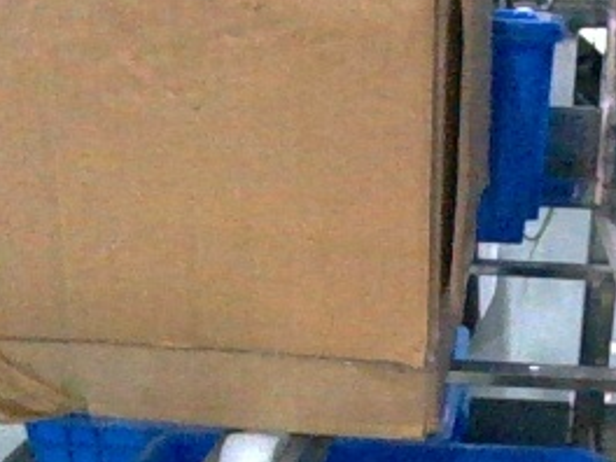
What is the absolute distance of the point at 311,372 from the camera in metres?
0.402

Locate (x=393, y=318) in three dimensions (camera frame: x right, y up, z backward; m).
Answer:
(0.035, -0.036, -0.383)

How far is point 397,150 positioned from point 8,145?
15.5 cm

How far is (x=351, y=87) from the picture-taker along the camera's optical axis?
1.193 ft

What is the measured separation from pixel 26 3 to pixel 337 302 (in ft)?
0.534

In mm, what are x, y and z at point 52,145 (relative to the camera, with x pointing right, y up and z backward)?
(-98, 33, -398)

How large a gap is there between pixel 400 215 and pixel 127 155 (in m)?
0.110

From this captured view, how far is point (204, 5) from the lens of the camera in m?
0.370

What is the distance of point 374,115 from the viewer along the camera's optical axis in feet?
1.195

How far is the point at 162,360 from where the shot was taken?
1.367 ft

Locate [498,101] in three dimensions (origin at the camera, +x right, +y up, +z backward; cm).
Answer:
(14.8, 10.2, -72.8)

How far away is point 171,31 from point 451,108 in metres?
0.110

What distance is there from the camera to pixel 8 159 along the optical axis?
404 mm

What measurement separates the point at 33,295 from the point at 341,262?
131 mm

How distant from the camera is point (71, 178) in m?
0.400

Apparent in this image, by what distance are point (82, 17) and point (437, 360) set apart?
0.640ft

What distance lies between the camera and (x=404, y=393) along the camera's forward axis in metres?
0.397

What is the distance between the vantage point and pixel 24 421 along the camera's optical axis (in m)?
0.442
